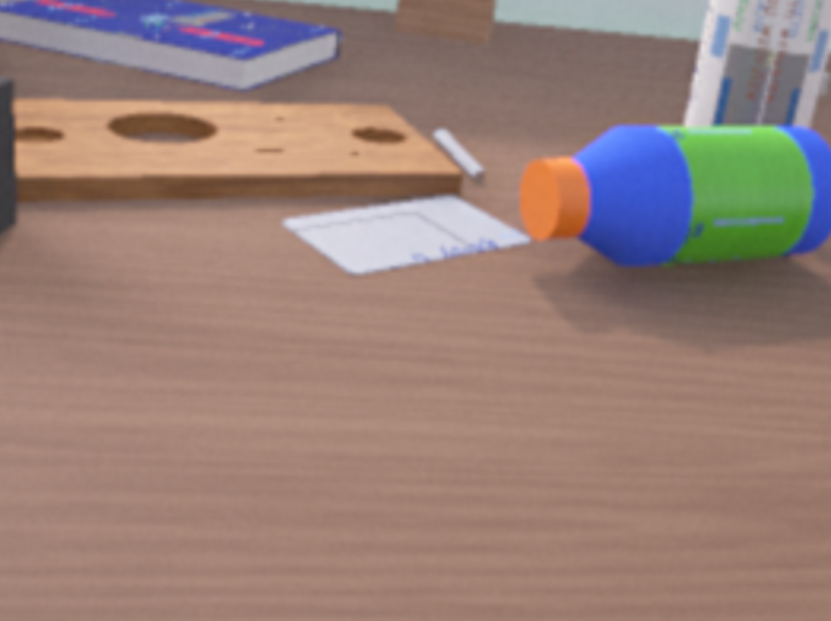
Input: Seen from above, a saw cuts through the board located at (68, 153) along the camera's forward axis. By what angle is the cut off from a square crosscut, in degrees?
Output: approx. 20 degrees
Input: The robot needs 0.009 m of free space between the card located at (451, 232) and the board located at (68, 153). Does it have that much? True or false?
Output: false
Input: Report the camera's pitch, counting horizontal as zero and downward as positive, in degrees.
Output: approx. 26 degrees
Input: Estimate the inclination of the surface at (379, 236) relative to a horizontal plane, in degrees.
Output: approx. 0 degrees
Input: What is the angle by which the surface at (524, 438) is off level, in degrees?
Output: approx. 0 degrees
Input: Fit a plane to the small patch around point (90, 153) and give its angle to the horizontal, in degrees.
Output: approx. 0 degrees
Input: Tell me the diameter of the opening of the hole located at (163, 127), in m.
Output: approx. 0.050 m
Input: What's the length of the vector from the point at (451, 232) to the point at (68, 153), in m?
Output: approx. 0.160 m
